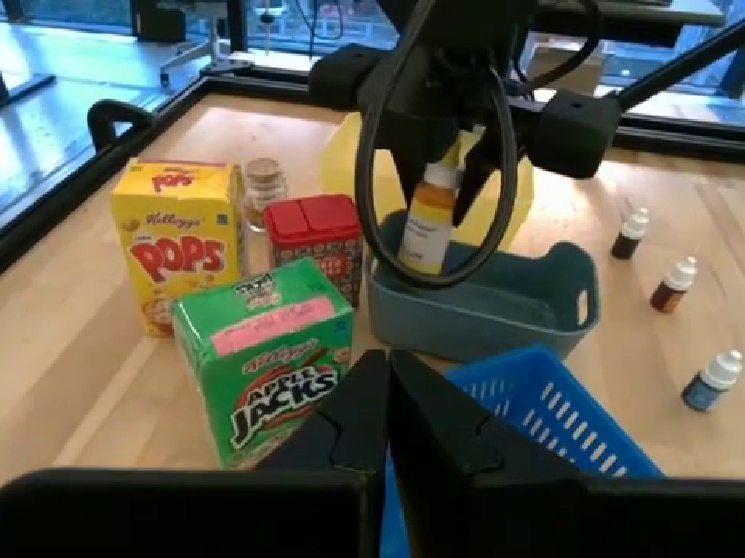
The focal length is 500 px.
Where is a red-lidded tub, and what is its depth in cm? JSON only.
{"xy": [314, 233], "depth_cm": 33.6}
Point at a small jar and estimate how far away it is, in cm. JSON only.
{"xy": [266, 185], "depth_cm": 43.8}
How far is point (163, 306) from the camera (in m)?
0.347
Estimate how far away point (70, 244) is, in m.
0.444
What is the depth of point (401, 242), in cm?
40.6
